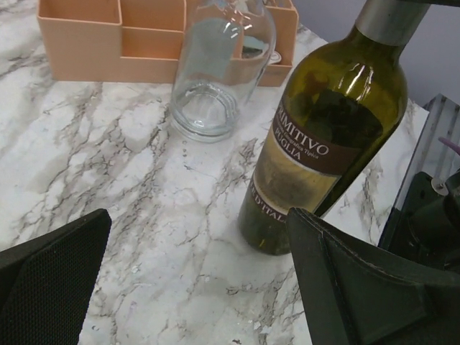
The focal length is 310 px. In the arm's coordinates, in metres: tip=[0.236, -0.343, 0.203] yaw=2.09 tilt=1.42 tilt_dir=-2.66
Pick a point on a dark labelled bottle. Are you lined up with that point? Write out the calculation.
Dark labelled bottle: at (342, 106)
Where the gripper would land if lowered vertically: (156, 291)
Error right in the picture ~ 0.077 m
Error up in the picture ~ 0.064 m
Picture right, in the arm's axes = (cos(yaw), sin(yaw)) = (cos(2.09), sin(2.09)) = (-0.496, 0.868)
Picture up, in the arm's axes = (-sin(yaw), cos(yaw)) = (-0.868, -0.496)
Move = error right * picture right + error up * picture up = 0.077 * (-0.496, 0.868) + 0.064 * (-0.868, -0.496) = (-0.094, 0.035) m
Goal = tip + move = (0.236, -0.343) + (-0.094, 0.035) = (0.142, -0.308) m
Distance to move = sqrt((-0.094)**2 + 0.035**2) = 0.100 m
Lined up (within 0.02 m)? 0.100 >= 0.02, so no
